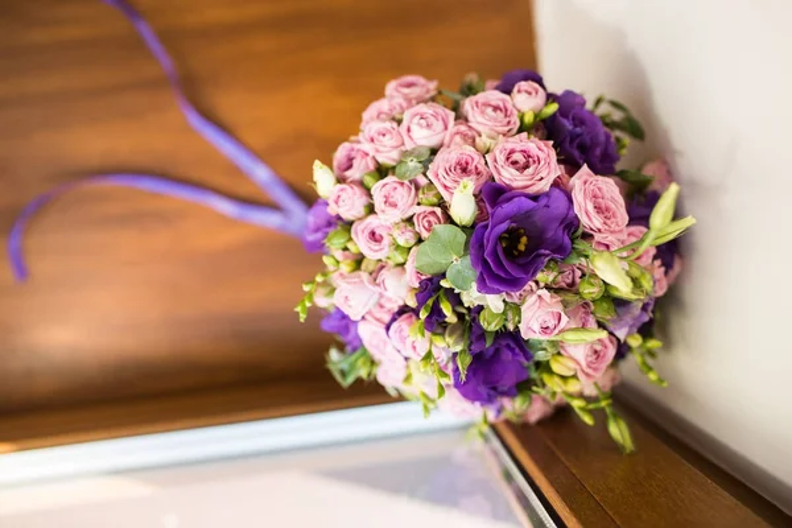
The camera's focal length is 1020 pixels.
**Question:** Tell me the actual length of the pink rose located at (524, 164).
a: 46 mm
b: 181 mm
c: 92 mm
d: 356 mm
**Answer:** a

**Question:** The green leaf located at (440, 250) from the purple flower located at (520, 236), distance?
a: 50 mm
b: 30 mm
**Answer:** a

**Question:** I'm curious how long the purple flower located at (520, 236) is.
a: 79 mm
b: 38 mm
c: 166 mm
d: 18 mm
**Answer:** a

